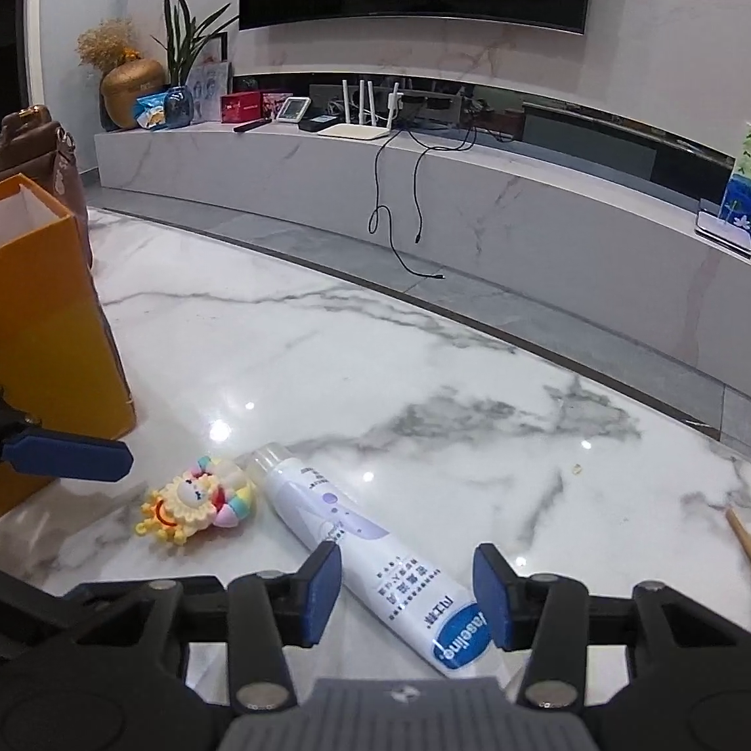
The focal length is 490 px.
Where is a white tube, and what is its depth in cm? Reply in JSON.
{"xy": [436, 615], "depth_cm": 16.0}
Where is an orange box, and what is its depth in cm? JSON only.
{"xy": [17, 319], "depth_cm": 14.8}
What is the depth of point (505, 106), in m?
1.139
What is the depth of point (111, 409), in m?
0.209
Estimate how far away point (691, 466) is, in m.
0.233
